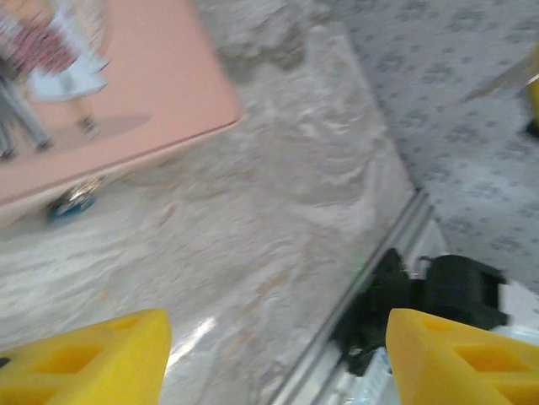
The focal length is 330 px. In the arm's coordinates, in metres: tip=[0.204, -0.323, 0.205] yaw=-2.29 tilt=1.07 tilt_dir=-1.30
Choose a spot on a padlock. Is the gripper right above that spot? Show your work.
Padlock: at (74, 199)
Going straight down, the gripper lands at: (77, 325)
Error right in the picture ≈ -0.031 m
Error up in the picture ≈ 0.063 m
Picture right, in the arm's axes = (cos(yaw), sin(yaw)) = (cos(-2.29), sin(-2.29)) = (-0.659, -0.752)
Picture up, in the arm's axes = (-sin(yaw), cos(yaw)) = (0.752, -0.659)
Move = error right × picture right + error up × picture up = -0.031 × (-0.659, -0.752) + 0.063 × (0.752, -0.659) = (0.068, -0.018) m
Target = tip + move = (0.204, -0.323) + (0.068, -0.018) = (0.272, -0.341) m
Distance to move = √(0.068² + (-0.018)²) = 0.070 m
Lined up (within 0.02 m)? 0.070 ≥ 0.02, so no
